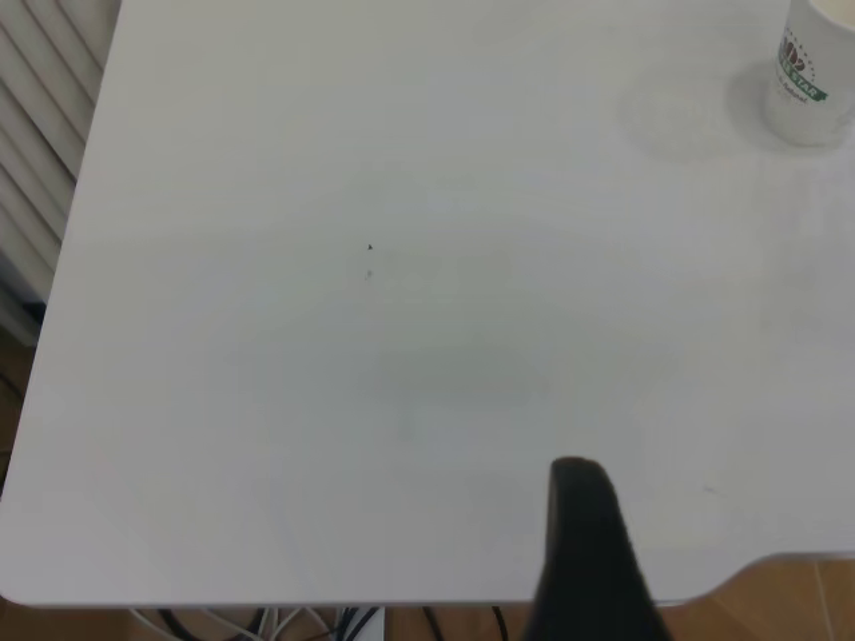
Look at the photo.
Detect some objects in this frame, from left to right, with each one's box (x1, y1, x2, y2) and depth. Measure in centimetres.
white radiator: [0, 0, 120, 342]; 80.0 cm
white paper cup: [765, 0, 855, 146]; 53.2 cm

